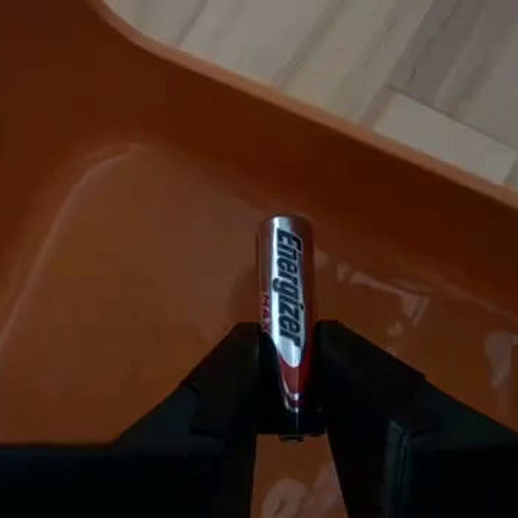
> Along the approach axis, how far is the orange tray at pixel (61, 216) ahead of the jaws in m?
~0.057 metres
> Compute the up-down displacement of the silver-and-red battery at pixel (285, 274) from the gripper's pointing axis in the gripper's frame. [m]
0.018 metres up
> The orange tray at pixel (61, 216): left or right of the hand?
left
